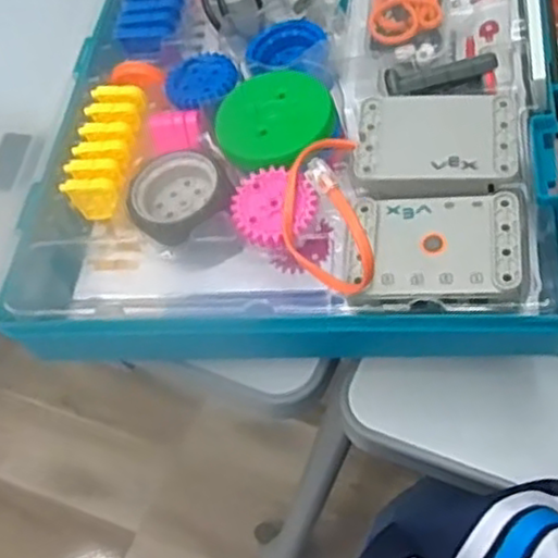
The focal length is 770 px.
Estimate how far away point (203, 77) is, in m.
0.415
